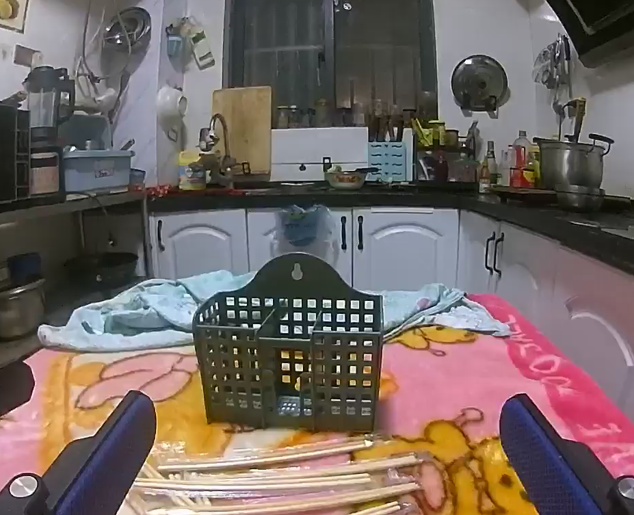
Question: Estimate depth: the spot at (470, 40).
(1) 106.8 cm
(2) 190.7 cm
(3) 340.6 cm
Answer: 2

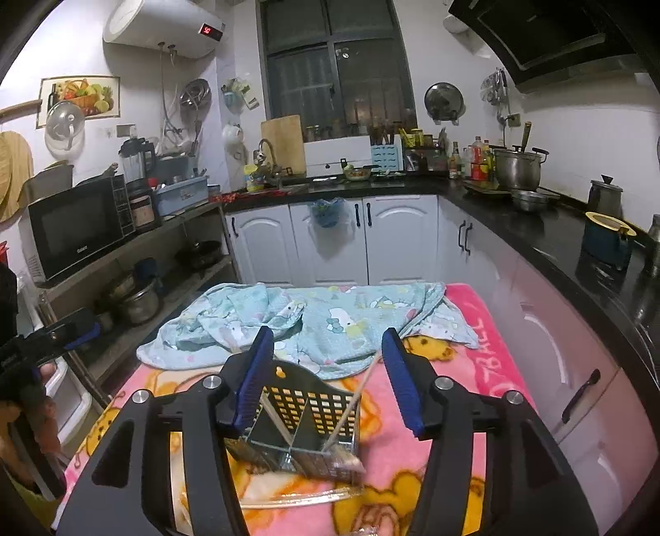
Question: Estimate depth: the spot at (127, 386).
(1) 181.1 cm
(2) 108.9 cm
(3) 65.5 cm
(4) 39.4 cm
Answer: 4

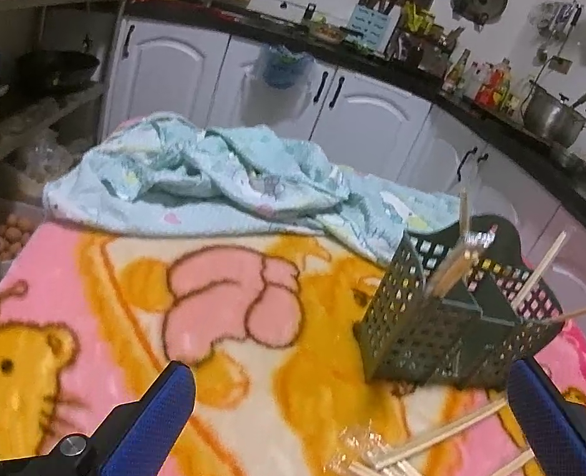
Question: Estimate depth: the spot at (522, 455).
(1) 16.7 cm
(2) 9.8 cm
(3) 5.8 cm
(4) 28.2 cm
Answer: 4

